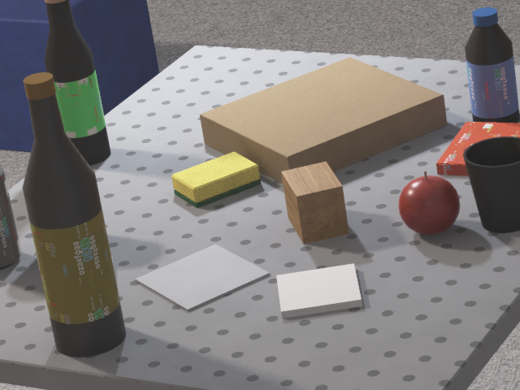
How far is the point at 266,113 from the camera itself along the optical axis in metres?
2.670

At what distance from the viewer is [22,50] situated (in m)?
4.342

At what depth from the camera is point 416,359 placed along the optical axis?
84.52 inches

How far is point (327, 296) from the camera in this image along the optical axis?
2278 mm

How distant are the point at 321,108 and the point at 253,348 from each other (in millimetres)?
522

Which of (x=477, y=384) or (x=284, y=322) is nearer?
(x=284, y=322)

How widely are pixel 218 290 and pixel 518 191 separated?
34.5 centimetres

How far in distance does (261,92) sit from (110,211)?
0.285 meters

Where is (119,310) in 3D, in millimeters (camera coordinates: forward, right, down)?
(2264, -147, 122)

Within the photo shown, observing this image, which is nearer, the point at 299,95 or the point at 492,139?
the point at 492,139

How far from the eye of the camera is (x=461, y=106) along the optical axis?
2.707 m

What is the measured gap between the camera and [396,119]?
2.613m

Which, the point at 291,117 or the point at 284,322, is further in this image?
the point at 291,117

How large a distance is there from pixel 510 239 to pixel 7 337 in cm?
55.7

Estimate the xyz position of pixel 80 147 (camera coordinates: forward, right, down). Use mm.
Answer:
(2698, -225, -60)

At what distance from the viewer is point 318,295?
2284 millimetres

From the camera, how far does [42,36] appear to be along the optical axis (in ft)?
14.108
